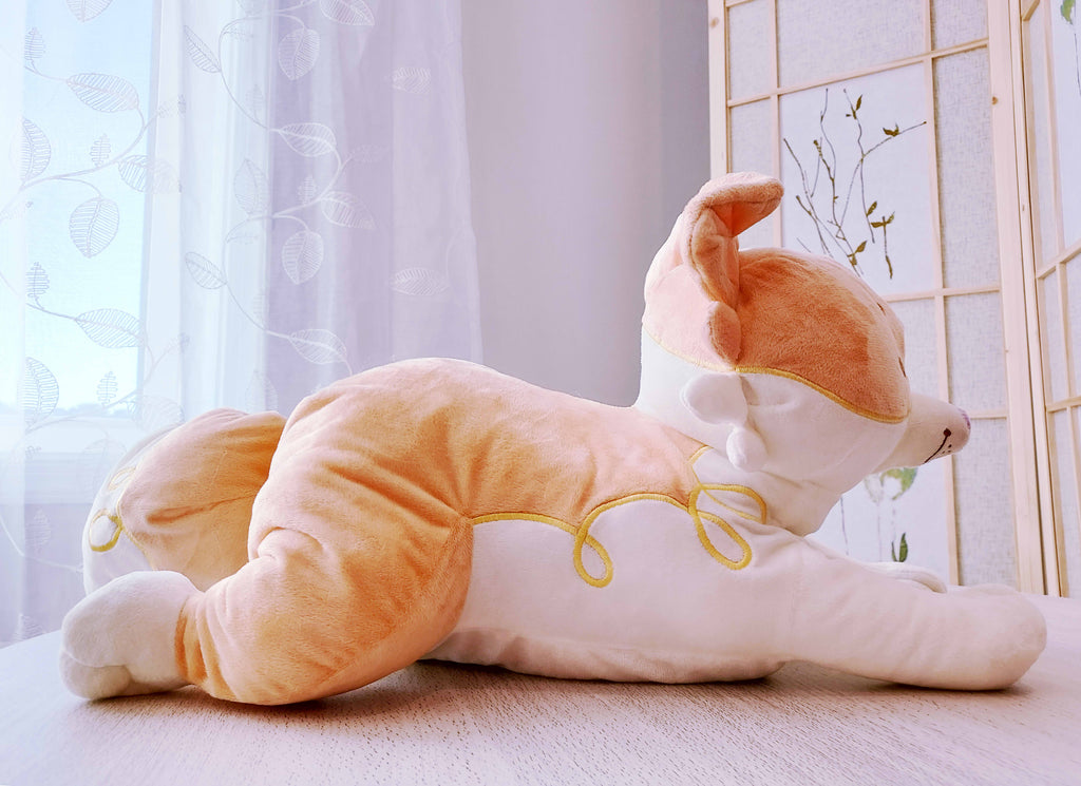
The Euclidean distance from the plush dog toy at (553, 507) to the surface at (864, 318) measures 0.22 m.
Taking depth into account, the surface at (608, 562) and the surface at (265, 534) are 0.20 m apart.
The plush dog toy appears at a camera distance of 0.73 m.
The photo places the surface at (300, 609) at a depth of 0.67 m.
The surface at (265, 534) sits 0.71 m from the camera.
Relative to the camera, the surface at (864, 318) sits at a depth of 0.74 m.
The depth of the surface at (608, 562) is 0.73 m.
